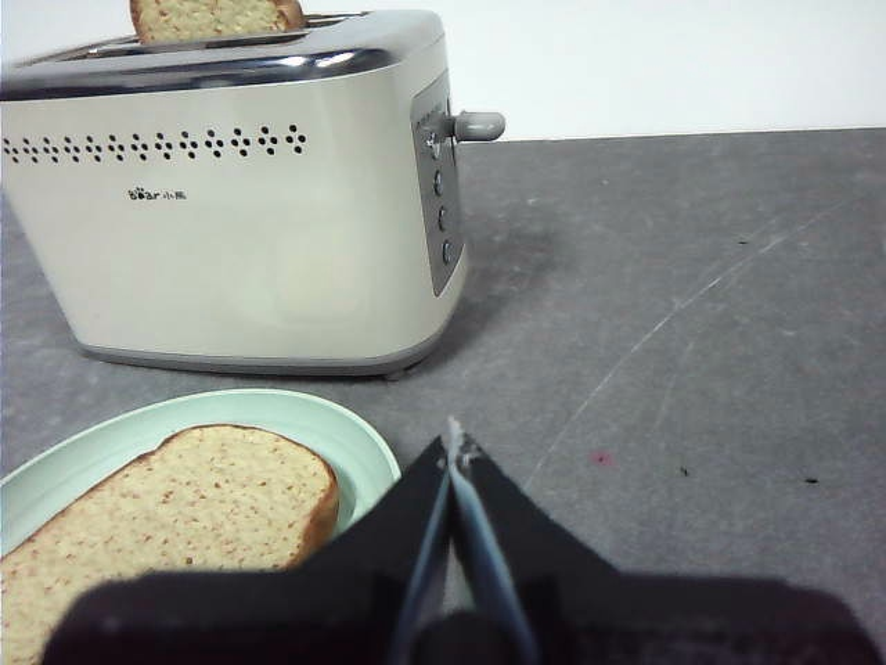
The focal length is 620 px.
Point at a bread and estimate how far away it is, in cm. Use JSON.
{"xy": [165, 507], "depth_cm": 27.1}
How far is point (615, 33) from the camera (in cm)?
67.6
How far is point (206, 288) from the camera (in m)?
0.34
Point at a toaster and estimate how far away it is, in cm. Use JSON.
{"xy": [236, 222], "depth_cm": 31.3}
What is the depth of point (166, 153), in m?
0.30
